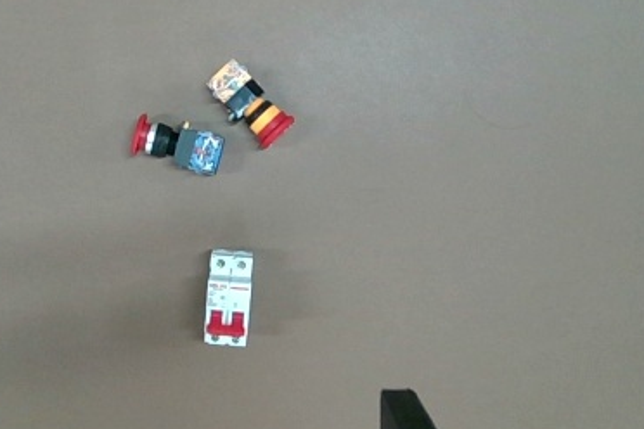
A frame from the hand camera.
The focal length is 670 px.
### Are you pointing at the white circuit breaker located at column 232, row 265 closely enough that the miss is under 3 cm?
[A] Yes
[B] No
[B] No

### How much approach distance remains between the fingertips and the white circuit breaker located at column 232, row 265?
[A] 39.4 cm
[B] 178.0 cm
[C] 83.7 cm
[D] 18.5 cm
[A] 39.4 cm

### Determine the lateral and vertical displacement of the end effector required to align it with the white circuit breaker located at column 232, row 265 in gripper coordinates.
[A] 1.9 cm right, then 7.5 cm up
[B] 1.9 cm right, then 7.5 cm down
[B] 1.9 cm right, then 7.5 cm down

